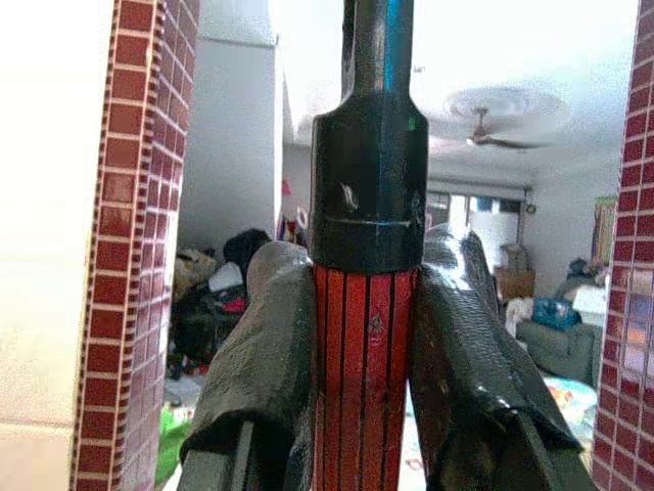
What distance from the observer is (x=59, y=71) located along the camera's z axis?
23.04 inches

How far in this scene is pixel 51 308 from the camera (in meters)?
0.60

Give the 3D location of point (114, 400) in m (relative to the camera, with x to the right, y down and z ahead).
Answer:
(-0.306, 0.223, 0.595)

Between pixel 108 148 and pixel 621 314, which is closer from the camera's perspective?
pixel 108 148

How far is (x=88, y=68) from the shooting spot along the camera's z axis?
583mm

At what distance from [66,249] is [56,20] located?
1.051 ft

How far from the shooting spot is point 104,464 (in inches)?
23.69

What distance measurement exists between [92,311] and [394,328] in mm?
612

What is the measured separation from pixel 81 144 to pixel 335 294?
0.64m

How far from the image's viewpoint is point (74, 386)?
1.972 feet

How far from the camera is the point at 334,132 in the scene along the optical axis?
0.07 meters

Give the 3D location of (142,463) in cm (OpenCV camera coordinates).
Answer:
(-31.2, 36.7, 69.6)

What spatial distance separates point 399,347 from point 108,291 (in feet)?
1.95

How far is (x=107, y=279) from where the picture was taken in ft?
1.90

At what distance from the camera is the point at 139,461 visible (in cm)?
67.9

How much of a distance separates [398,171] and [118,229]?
59.0 cm

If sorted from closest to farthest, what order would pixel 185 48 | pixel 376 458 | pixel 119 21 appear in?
pixel 376 458 < pixel 119 21 < pixel 185 48

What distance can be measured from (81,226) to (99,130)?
13.8 centimetres

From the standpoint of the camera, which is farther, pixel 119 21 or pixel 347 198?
pixel 119 21

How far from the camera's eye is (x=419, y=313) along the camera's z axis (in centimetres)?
7.7

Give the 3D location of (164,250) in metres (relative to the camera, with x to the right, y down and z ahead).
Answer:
(-0.269, 0.008, 0.680)

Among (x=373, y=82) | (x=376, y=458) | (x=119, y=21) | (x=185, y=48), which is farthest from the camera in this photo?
(x=185, y=48)

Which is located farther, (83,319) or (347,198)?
(83,319)
